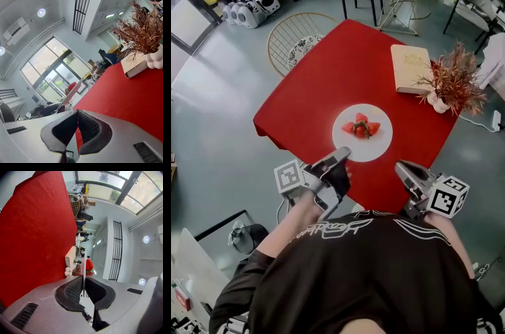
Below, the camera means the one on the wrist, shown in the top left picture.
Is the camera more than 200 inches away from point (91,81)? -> No
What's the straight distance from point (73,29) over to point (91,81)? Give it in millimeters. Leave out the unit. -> 3941
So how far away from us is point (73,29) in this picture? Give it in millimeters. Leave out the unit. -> 3332
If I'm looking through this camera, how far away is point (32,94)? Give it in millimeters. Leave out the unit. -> 2801
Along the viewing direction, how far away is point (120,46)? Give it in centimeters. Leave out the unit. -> 328.9
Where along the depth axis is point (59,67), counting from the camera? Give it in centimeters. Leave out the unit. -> 349.1
